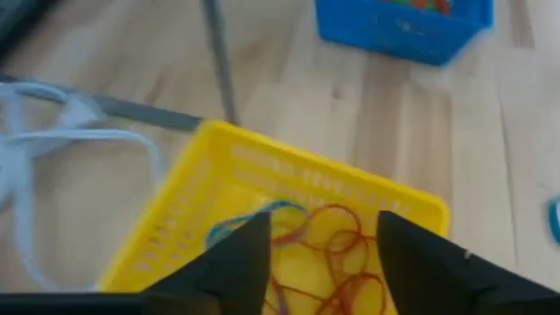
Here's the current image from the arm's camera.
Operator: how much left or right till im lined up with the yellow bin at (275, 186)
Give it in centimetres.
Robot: Maybe 2.6 centimetres to the left.
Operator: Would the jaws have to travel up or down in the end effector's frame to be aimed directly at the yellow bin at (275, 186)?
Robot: It's down in the gripper's frame.
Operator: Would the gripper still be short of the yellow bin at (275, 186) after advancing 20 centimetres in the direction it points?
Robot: Nope
